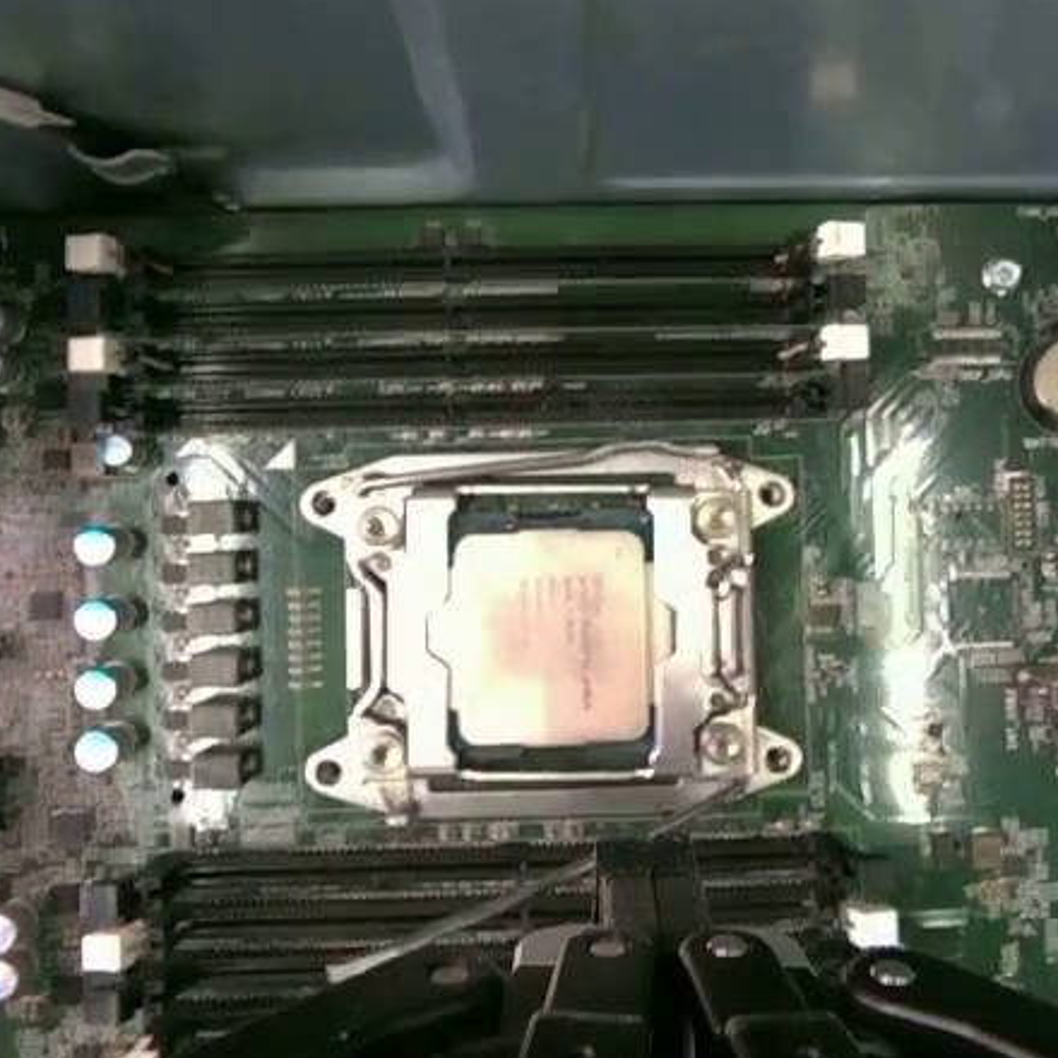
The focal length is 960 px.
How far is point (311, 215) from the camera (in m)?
0.201
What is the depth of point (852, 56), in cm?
14.8
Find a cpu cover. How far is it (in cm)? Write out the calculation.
Location: (383, 616)
Opposite edges: (545, 453), (554, 816)
Apparent span = sqrt((554 - 545)**2 + (816 - 453)**2) = 363 px
Physical span ~ 7.5 cm
Depth = focal length * physical span / apparent span = 960 * 7.5 / 363 = 19.8 cm
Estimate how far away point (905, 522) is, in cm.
20.4
